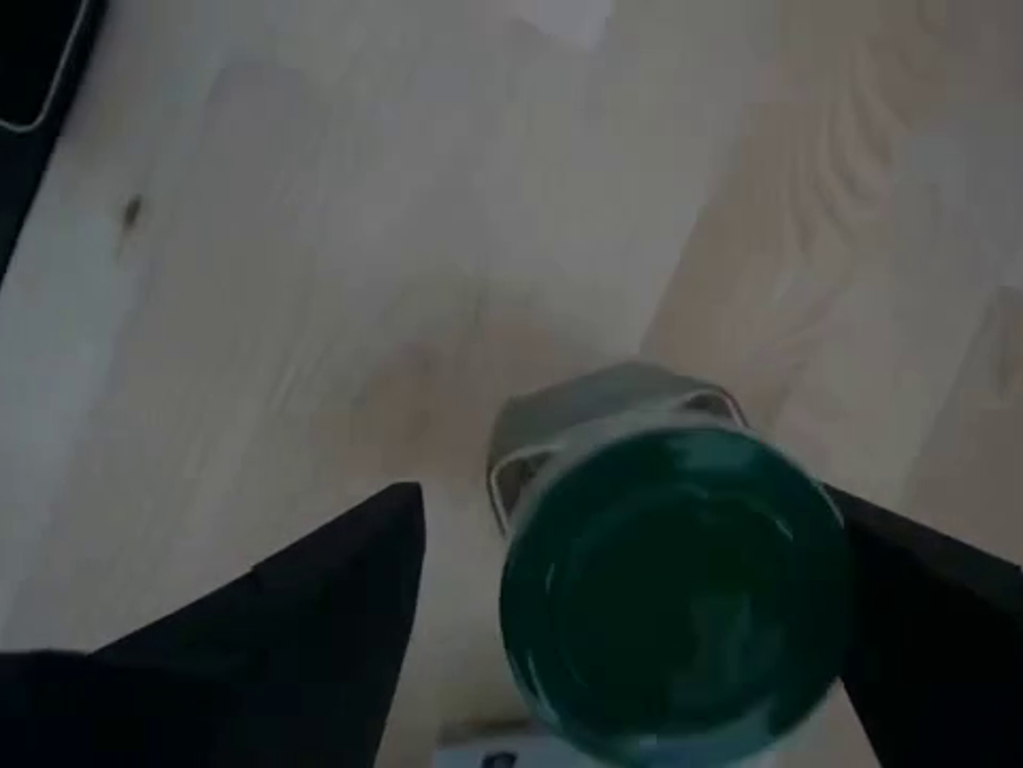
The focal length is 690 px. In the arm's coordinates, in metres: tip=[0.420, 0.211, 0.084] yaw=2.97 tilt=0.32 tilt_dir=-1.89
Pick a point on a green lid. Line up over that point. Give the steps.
Green lid: at (676, 587)
Where the gripper would land: (609, 505)
Error right in the picture ≈ 0.004 m
Error up in the picture ≈ -0.003 m
Picture right, in the arm's axes = (cos(yaw), sin(yaw)) = (cos(2.97), sin(2.97)) = (-0.985, 0.171)
Picture up, in the arm's axes = (-sin(yaw), cos(yaw)) = (-0.171, -0.985)
Move = error right × picture right + error up × picture up = 0.004 × (-0.985, 0.171) + (-0.003) × (-0.171, -0.985) = (-0.003, 0.004) m
New position = tip + move = (0.420, 0.211) + (-0.003, 0.004) = (0.417, 0.215) m
Length of the move = √((-0.003)² + 0.004²) = 0.005 m
Lined up to begin with (within 0.02 m)? 0.005 < 0.02, so yes
